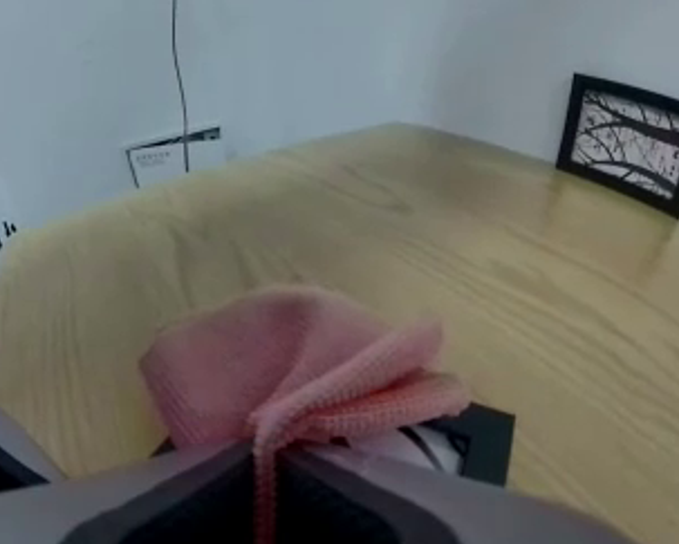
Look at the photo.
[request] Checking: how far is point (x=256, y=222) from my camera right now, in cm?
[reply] roughly 27.0 cm
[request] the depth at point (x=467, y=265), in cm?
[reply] roughly 22.1 cm
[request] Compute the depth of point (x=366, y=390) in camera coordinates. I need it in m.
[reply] roughly 0.110 m
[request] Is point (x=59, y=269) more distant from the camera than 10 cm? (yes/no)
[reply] yes
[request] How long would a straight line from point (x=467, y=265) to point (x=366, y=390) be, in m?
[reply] roughly 0.140 m
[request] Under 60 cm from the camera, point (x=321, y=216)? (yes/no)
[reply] yes
